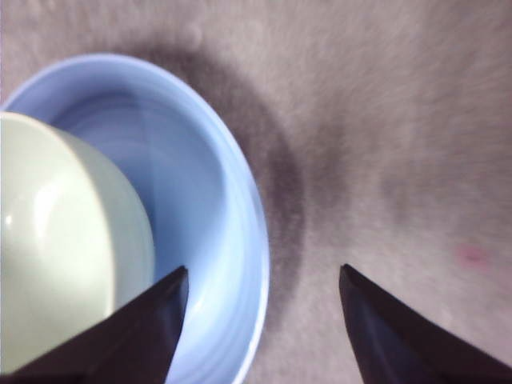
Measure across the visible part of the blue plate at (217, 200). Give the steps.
Physical size ≈ 17.5 cm
Edge pixels: (78, 56), (254, 352)
Size in the image = √((254 − 78)² + (352 − 56)²) = 344 px
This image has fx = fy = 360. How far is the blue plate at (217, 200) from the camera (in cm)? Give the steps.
Distance = focal length × physical size ÷ size in the image = 360 × 17.5 ÷ 344 = 18.3 cm
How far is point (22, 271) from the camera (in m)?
0.209
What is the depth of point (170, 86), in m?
0.179
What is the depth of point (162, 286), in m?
0.105
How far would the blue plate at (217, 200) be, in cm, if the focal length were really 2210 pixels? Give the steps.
Distance = focal length × physical size ÷ size in the image = 2210 × 17.5 ÷ 344 = 112.4 cm
